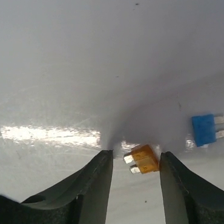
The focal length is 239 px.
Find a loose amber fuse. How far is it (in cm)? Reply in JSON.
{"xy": [145, 158], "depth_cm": 14.4}
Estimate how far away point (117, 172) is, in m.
0.16
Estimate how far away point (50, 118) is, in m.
0.14
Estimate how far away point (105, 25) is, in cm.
11.6
